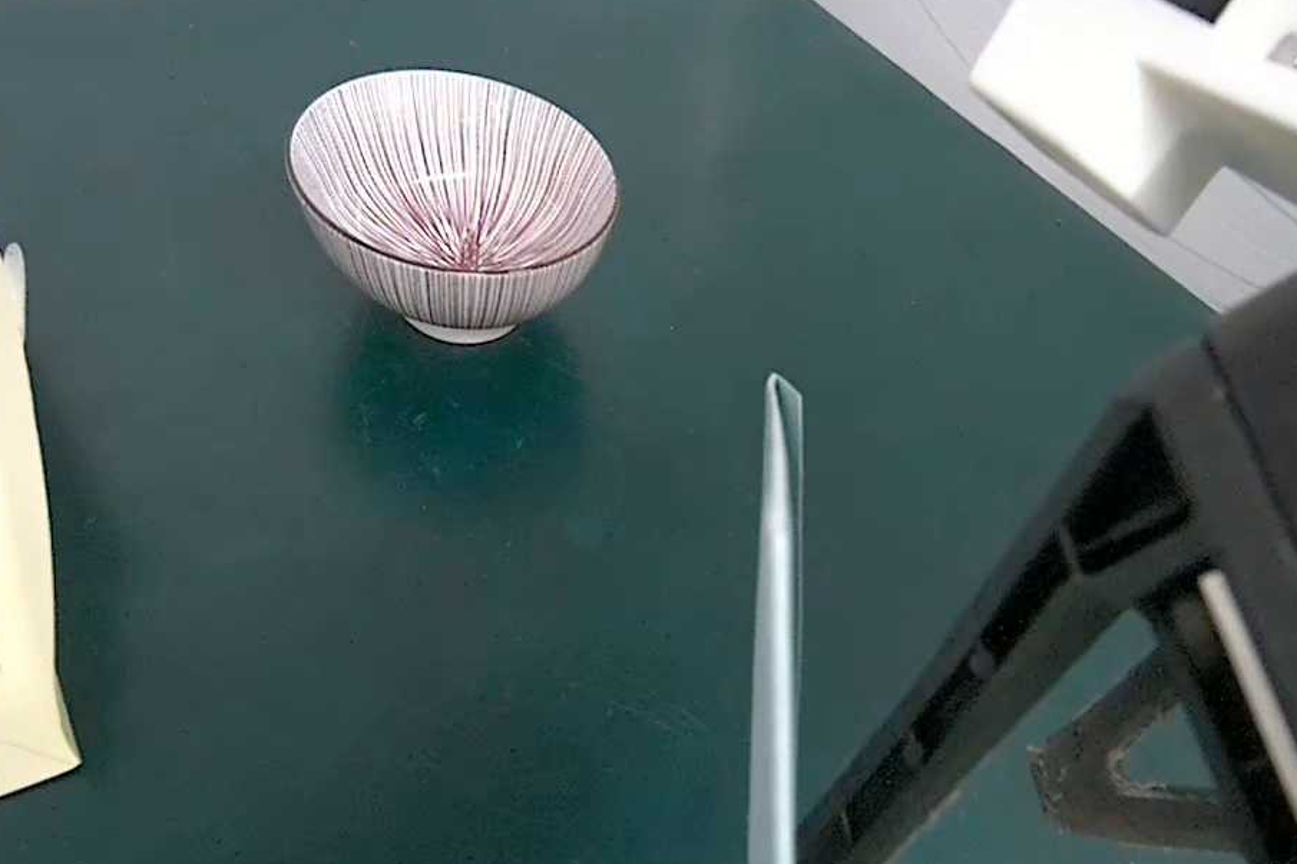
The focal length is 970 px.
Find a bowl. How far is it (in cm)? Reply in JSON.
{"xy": [450, 182], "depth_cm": 38.2}
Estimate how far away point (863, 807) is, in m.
0.118
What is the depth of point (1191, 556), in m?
0.082
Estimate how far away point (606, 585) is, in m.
0.325
